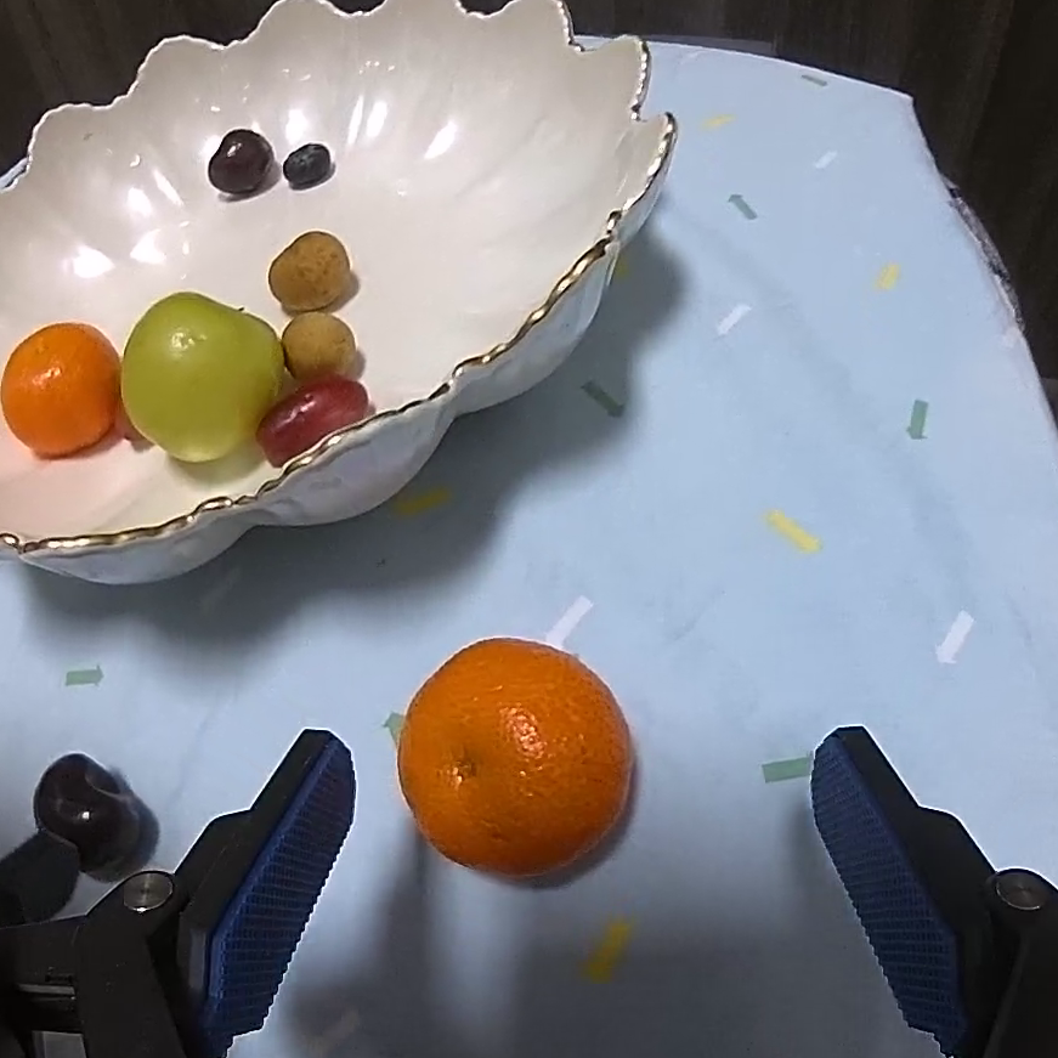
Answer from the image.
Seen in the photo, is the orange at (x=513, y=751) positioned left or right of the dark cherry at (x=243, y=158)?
right

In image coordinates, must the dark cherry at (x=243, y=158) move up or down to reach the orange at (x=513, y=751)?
down

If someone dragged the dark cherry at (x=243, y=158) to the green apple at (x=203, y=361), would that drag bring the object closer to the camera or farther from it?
closer

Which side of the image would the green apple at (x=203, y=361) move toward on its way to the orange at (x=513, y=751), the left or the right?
right

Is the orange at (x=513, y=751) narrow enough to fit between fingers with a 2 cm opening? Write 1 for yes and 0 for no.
0

